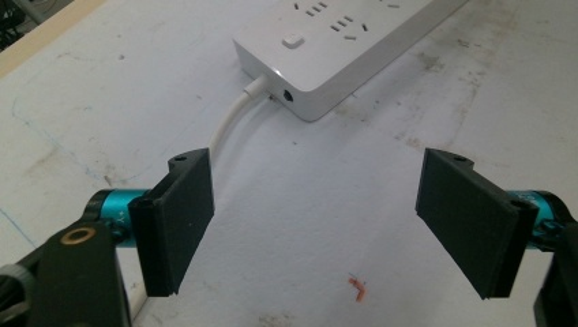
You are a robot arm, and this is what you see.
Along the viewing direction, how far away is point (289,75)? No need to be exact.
Around 0.18 meters.
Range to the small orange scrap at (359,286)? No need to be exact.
Around 0.15 meters.
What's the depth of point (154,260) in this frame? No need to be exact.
Around 0.07 meters.
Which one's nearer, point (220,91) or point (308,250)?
Point (308,250).
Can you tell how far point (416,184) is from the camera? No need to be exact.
Around 0.17 meters.
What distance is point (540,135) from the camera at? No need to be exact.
Around 0.17 meters.
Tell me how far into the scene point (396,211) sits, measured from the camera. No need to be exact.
Around 0.16 meters.
